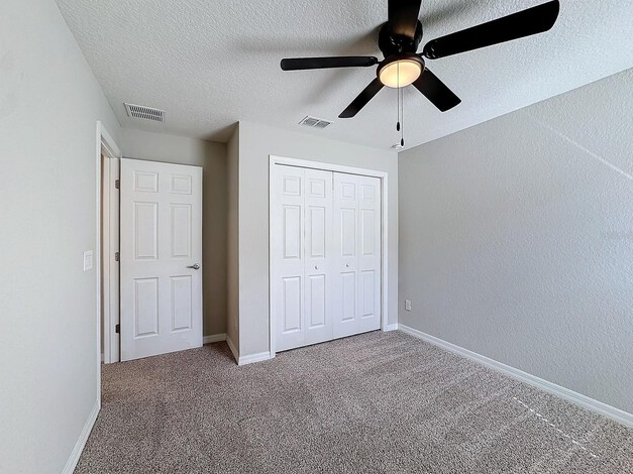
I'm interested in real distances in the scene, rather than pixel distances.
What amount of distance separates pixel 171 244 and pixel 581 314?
12.0 ft

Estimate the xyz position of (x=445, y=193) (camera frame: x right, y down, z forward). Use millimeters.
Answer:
(1431, -486, 2934)

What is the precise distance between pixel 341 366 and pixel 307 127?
7.88ft

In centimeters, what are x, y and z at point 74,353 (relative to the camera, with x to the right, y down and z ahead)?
(-134, 65, 148)

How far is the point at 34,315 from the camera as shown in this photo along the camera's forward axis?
1.09 m

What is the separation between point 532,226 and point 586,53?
122 cm

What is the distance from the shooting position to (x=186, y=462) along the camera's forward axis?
57.6 inches

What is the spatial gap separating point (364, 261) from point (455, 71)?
85.6 inches

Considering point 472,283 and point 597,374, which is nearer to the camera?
point 597,374

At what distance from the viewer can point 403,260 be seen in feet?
11.4

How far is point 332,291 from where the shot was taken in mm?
3175

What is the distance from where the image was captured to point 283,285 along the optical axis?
2.87 meters

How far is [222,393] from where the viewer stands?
6.85ft

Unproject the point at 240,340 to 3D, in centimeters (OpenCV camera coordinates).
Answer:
(-72, 99, 255)

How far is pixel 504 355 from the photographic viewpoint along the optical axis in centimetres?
244

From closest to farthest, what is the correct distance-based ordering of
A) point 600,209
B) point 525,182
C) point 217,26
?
point 217,26, point 600,209, point 525,182

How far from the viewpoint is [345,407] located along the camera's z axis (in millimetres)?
1929

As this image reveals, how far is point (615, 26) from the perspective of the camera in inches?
56.3

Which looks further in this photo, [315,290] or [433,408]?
[315,290]

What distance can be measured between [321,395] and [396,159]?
2887 mm

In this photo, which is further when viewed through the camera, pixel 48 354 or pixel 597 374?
pixel 597 374

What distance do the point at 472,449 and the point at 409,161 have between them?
113 inches

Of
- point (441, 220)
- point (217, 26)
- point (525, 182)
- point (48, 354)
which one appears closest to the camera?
point (48, 354)
